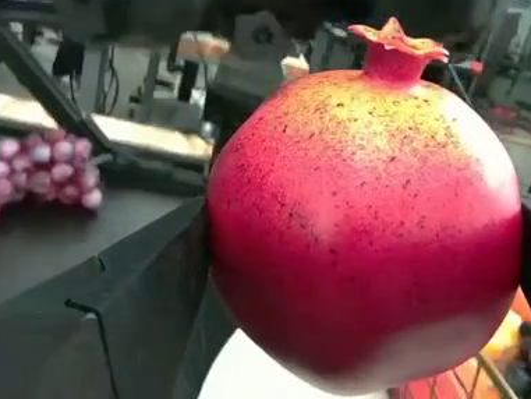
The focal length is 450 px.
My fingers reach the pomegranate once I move 4 mm to the left, 17 mm up and 19 mm back.
